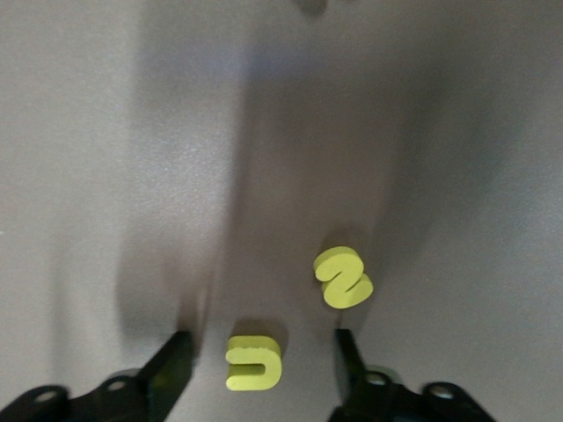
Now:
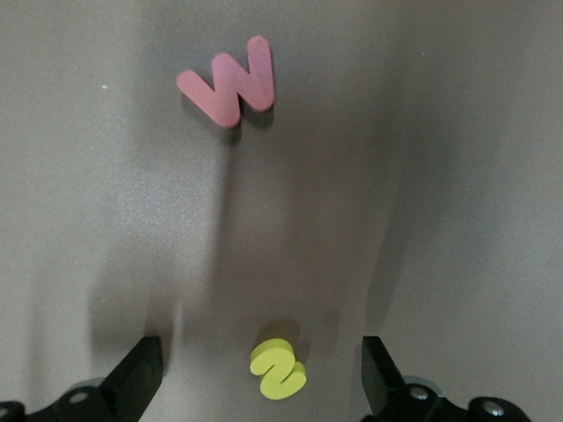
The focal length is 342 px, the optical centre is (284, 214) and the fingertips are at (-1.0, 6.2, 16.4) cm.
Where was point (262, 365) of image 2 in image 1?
[329, 271]
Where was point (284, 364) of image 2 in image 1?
[352, 271]
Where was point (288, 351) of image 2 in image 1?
[357, 257]
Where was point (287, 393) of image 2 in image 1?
[352, 302]
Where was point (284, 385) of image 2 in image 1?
[349, 294]
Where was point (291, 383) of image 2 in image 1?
[357, 292]
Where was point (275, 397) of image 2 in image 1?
[340, 306]
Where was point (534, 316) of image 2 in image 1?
out of view
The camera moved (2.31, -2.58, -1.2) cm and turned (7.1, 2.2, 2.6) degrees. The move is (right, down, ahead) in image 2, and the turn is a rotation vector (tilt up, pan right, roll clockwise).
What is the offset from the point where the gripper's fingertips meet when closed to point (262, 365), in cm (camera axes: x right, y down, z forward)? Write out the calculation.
In image 1: (329, 271)
Lens distortion: small
Without the rotation = (329, 271) rotated by (-7.1, -2.2, -2.6) degrees = (320, 313)
Parallax in x = 320 − 262 = 58 px
Pixels from centre = 320 − 284 = 36 px
Depth = (focal length × move right − pixels from centre × move ahead) / parallax = (342 × 2.31 − 36 × (-1.2)) / 58 = (790.02 − (-43.2)) / 58 = 833.22 / 58 = 14.4 cm
Right of the camera = (x − centre x) × depth / focal length = (262 − 284) × 14.4 / 342 = -0.9 cm
Down from the camera = (y − centre y) × depth / focal length = (365 − 214) × 14.4 / 342 = 6.4 cm
Offset = (right, down, depth) − fingertips = (-0.9, 6.4, 14.4) − (-1.0, 6.2, 16.4) = (0.1, 0.2, -2.0) cm
Would closing now pinch that exact spot? yes
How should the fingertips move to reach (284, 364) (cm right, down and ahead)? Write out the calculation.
In image 1: (352, 271)
Lens distortion: small
Without the rotation = (352, 271) rotated by (-7.1, -2.2, -2.6) degrees = (344, 312)
Parallax in x = 344 − 284 = 60 px
Pixels from centre = 344 − 284 = 60 px
Depth = (focal length × move right − pixels from centre × move ahead) / parallax = (342 × 2.31 − 60 × (-1.2)) / 60 = (790.02 − (-72)) / 60 = 862.02 / 60 = 14.4 cm
Right of the camera = (x − centre x) × depth / focal length = (284 − 284) × 14.4 / 342 = 0.0 cm
Down from the camera = (y − centre y) × depth / focal length = (364 − 214) × 14.4 / 342 = 6.3 cm
Offset = (right, down, depth) − fingertips = (0.0, 6.3, 14.4) − (-1.0, 6.2, 16.4) = (1.0, 0.1, -2.0) cm
Would closing now pinch that exact spot? yes
